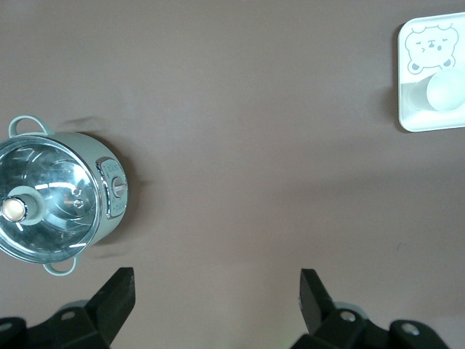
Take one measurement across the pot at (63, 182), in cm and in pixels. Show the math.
True span ≈ 26.8 cm
Edges: (24, 261), (82, 133)
Apparent span = √((82 − 24)² + (261 − 133)²) = 141 px
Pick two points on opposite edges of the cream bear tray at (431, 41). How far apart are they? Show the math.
True span ≈ 22.1 cm
Edges: (431, 17), (431, 129)
Apparent span = 129 − 17 = 112 px
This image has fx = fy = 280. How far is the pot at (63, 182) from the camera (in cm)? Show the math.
Distance = focal length × true span / apparent span = 280 × 26.8 / 141 = 53.2 cm
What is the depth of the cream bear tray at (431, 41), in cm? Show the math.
Distance = focal length × true span / apparent span = 280 × 22.1 / 112 = 55.2 cm
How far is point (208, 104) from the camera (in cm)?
60.3
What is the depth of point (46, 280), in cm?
68.4
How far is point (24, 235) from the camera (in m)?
0.545
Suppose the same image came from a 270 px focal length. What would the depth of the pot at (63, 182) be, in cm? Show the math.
Distance = focal length × true span / apparent span = 270 × 26.8 / 141 = 51.3 cm
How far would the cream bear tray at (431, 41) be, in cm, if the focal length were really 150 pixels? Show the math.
Distance = focal length × true span / apparent span = 150 × 22.1 / 112 = 29.6 cm
